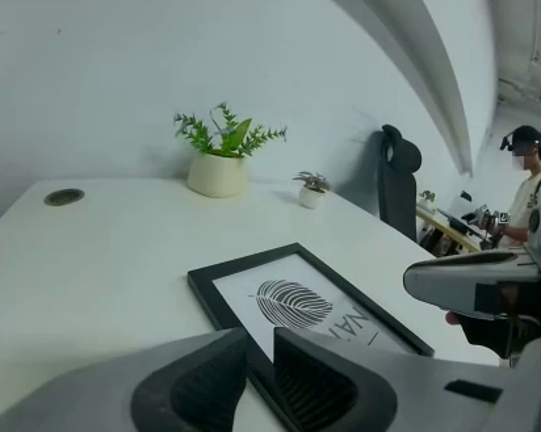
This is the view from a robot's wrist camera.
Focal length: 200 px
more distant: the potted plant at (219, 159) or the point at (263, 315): the potted plant at (219, 159)
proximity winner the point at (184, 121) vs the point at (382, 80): the point at (184, 121)
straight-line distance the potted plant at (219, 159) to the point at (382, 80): 75 cm
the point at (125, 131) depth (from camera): 32 cm
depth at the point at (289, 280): 20 cm
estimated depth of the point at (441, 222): 115 cm
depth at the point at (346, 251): 32 cm
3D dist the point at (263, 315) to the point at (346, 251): 21 cm
